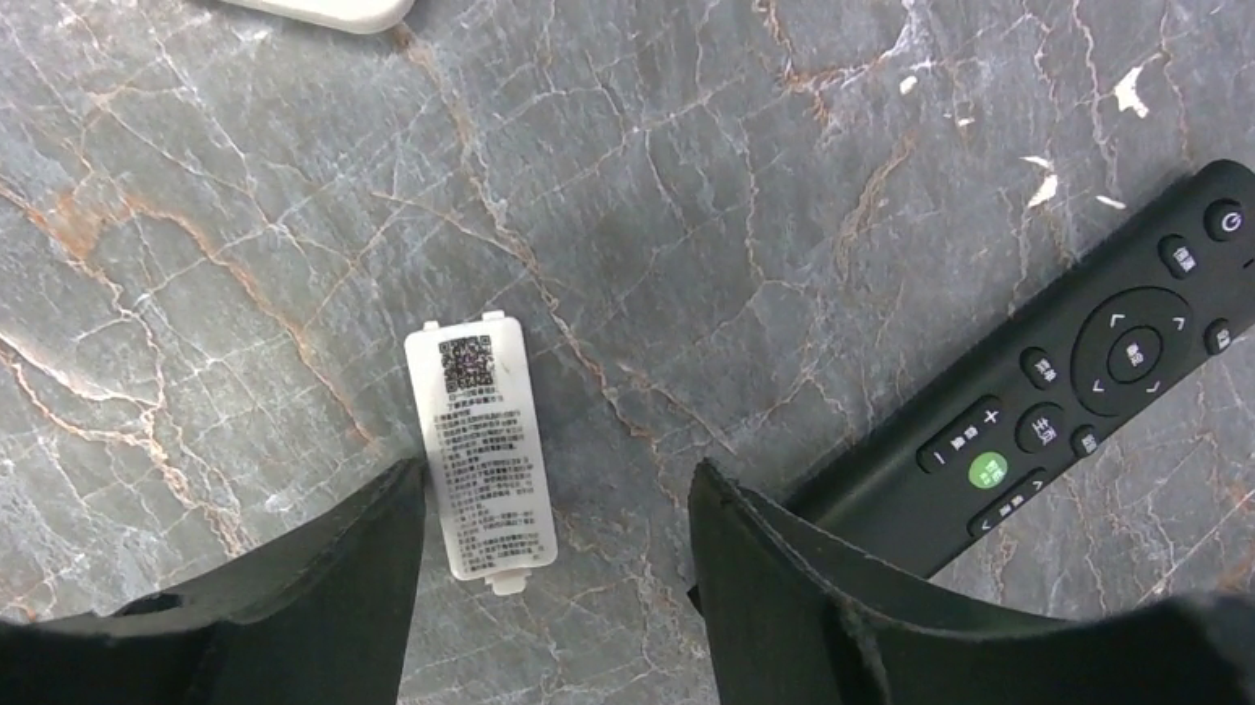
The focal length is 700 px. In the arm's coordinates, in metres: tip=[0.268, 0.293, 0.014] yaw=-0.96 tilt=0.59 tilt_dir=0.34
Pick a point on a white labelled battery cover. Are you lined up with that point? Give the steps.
White labelled battery cover: pixel (469, 365)
Going straight down, the gripper lands at: (550, 455)
Gap right in the image ≈ -0.017 m
Gap up in the image ≈ 0.023 m
Image right, in the arm's axes = (cos(yaw), sin(yaw)) = (cos(-0.96), sin(-0.96)) = (0.574, -0.819)
Image up, in the arm's axes = (-sin(yaw), cos(yaw)) = (0.819, 0.574)
Move = gap right · image right + gap up · image up = -0.017 · (0.574, -0.819) + 0.023 · (0.819, 0.574) = (0.009, 0.027) m
New position = tip + move = (0.268, 0.293) + (0.009, 0.027) = (0.277, 0.320) m
Distance to move = √(0.009² + 0.027²) = 0.028 m
Lined up (within 0.02 m)? 0.028 ≥ 0.02, so no
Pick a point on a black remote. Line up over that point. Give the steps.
Black remote: pixel (1147, 308)
Going straight down, the gripper lands at: (550, 455)
Gap right in the image ≈ 0.127 m
Gap up in the image ≈ 0.033 m
Image right, in the arm's axes = (cos(yaw), sin(yaw)) = (cos(-0.96), sin(-0.96)) = (0.574, -0.819)
Image up, in the arm's axes = (-sin(yaw), cos(yaw)) = (0.819, 0.574)
Move = gap right · image right + gap up · image up = 0.127 · (0.574, -0.819) + 0.033 · (0.819, 0.574) = (0.100, -0.085) m
New position = tip + move = (0.268, 0.293) + (0.100, -0.085) = (0.368, 0.208) m
Distance to move = √(0.100² + (-0.085)²) = 0.131 m
Lined up before moving (within 0.02 m)? 0.131 ≥ 0.02, so no
